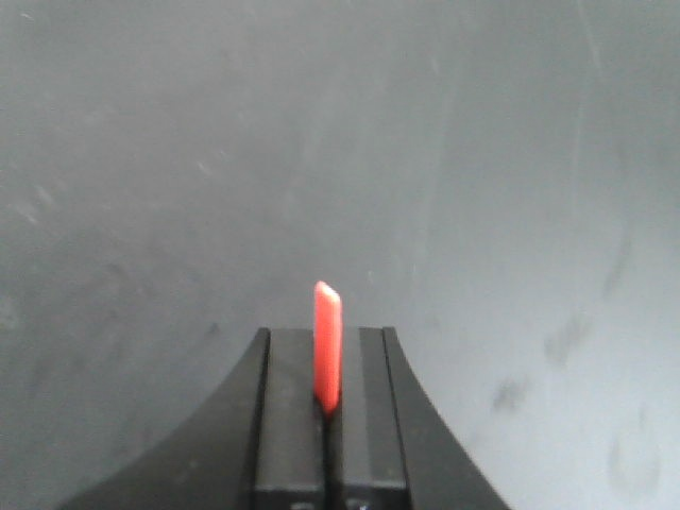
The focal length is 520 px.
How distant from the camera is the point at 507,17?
30.0 cm

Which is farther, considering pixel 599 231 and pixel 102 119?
pixel 102 119

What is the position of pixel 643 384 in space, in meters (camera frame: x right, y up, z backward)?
(0.122, -0.059, -0.205)

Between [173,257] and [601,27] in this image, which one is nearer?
[173,257]

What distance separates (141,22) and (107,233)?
0.139 m

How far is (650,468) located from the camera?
0.626 feet

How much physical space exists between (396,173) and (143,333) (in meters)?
0.135

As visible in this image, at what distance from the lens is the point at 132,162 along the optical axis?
10.33 inches

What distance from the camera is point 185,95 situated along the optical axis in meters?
0.282

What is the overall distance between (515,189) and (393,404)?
0.185m

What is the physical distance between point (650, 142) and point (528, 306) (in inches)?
4.33

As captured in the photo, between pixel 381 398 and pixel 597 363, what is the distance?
15.7 cm

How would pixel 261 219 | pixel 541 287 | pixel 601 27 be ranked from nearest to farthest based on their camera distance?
pixel 541 287 < pixel 261 219 < pixel 601 27

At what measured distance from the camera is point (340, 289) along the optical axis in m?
0.228

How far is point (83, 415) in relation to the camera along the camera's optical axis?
0.206 m

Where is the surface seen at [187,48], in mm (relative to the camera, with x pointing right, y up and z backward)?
(-79, 104, -298)

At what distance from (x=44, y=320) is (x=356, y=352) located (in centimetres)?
17.6

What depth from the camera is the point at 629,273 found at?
0.742ft

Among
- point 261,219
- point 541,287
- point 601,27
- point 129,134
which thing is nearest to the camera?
point 541,287

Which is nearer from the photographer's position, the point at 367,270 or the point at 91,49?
the point at 367,270

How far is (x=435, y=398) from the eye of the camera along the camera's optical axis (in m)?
0.205

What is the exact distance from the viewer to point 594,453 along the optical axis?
0.636 feet

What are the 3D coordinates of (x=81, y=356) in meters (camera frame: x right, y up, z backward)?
(-0.101, -0.051, -0.217)
